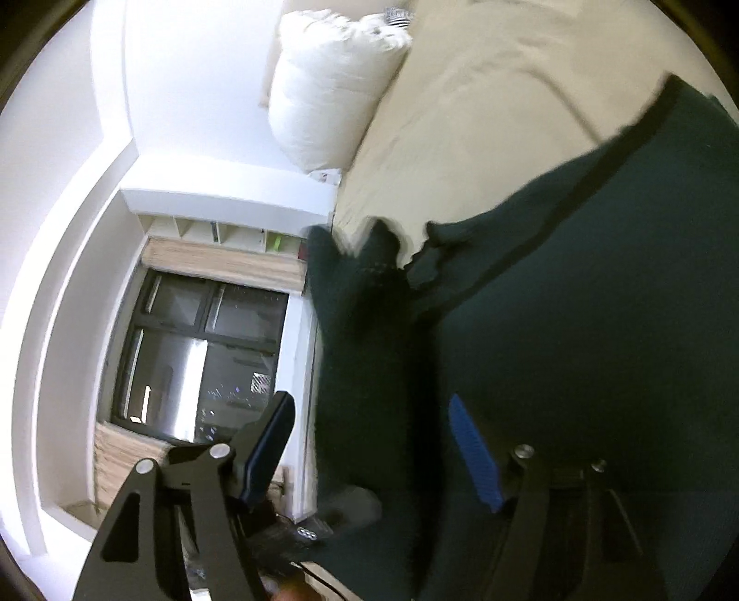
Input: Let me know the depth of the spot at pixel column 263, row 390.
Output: 2.4 metres
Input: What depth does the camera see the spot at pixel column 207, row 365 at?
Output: 2.2 metres
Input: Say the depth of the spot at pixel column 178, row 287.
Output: 2.3 metres
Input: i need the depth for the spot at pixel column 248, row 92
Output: 1.3 metres
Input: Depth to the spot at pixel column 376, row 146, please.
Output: 0.6 metres
